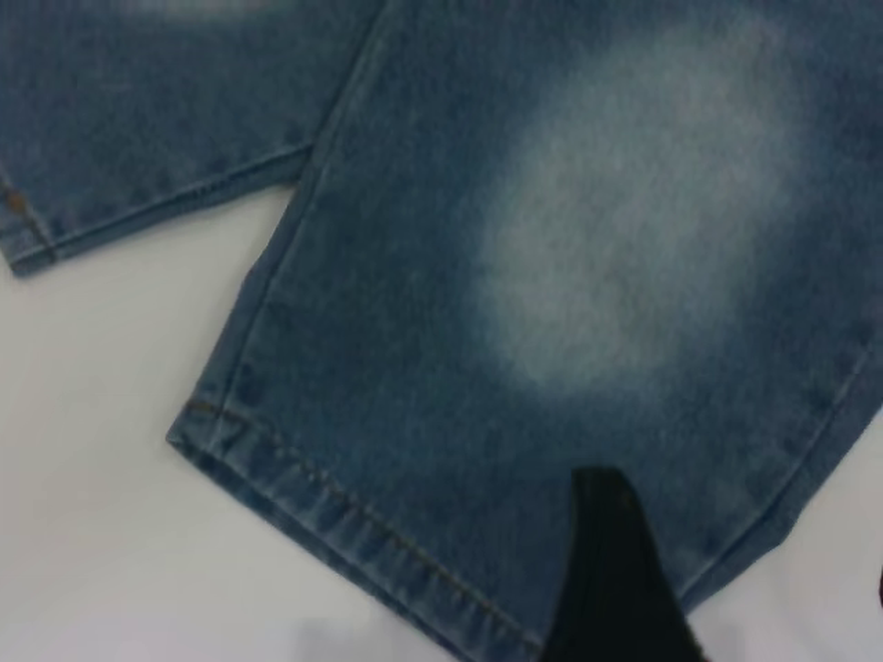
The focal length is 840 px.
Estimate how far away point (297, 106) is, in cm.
32.1
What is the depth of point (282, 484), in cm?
30.2
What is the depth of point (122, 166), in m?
0.32
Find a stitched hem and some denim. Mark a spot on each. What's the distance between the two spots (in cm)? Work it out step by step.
Stitched hem: pixel (290, 490), depth ≈ 30.2 cm
Denim: pixel (577, 237), depth ≈ 30.8 cm
Offset in the image plane ≈ 13.8 cm
Depth offset = 30.8 − 30.2 = 0.6 cm
Distance = √(offset in the image plane² + depth offset²) = √(13.8² + 0.6²) = 13.8 cm
